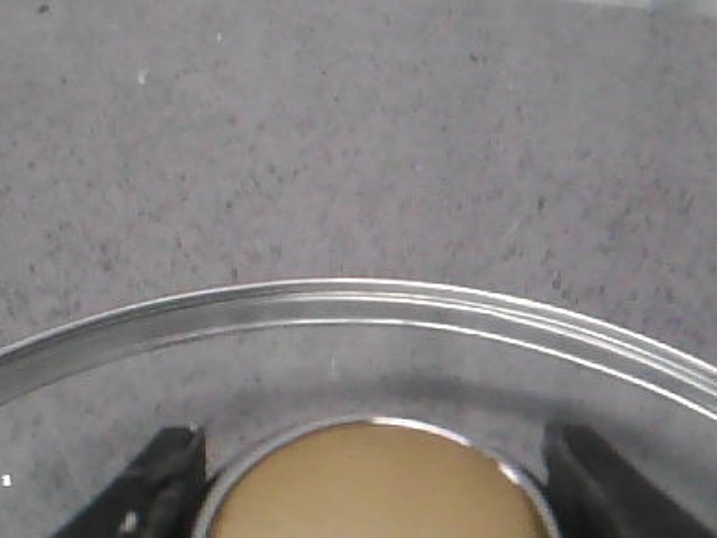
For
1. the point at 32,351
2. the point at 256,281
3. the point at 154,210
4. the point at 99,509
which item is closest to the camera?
the point at 99,509

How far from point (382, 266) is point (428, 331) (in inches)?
3.72

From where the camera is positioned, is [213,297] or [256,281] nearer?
[213,297]

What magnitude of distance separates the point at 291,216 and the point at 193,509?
0.790 feet

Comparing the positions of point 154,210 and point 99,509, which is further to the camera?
point 154,210

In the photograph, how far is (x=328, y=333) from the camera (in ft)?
0.722

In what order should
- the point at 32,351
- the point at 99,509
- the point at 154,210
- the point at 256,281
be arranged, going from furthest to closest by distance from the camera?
the point at 154,210 > the point at 256,281 > the point at 32,351 > the point at 99,509

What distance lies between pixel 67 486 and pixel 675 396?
0.136m

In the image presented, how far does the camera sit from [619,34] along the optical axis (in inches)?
18.01

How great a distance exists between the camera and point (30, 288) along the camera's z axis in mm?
307

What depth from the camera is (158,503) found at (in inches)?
3.58

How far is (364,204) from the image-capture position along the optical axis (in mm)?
344

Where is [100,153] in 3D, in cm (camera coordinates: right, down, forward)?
(-10.4, -4.7, 37.2)

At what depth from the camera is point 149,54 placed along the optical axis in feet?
1.440

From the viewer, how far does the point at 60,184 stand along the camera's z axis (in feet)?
1.163

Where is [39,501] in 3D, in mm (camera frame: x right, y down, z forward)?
(-69, 50, 199)

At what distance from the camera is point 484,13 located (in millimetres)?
477

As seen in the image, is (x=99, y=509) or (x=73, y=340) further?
(x=73, y=340)

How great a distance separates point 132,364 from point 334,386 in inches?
1.87

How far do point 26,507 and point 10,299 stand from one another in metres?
0.121

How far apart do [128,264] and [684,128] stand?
0.235 meters

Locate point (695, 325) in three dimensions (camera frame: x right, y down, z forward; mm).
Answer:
(108, 18, 292)

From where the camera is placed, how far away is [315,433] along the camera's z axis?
0.357 ft
